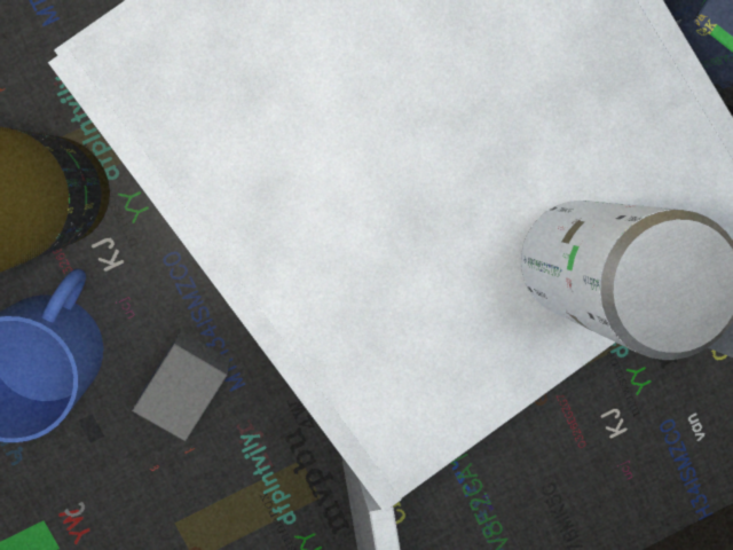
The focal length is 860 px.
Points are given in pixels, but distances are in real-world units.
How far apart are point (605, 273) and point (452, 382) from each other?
0.146 m

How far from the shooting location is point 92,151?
2.275 feet

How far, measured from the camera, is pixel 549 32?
1.558 feet

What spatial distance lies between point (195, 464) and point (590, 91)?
1.492 ft

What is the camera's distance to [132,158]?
455 mm

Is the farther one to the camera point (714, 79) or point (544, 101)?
point (714, 79)

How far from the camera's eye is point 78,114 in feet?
2.259

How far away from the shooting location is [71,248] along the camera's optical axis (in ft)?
2.297

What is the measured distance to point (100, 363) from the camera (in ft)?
2.315

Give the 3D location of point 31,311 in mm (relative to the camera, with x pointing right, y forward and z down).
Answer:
(-244, 628, 26)

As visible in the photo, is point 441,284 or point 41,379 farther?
point 41,379

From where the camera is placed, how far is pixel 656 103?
1.600 feet

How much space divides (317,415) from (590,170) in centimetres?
20.6

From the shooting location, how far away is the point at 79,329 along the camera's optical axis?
0.658 meters

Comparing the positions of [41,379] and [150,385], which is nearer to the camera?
[150,385]

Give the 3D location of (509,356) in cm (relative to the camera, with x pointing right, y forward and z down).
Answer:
(8.2, 49.5, 4.7)

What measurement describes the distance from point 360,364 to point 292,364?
3.8 centimetres
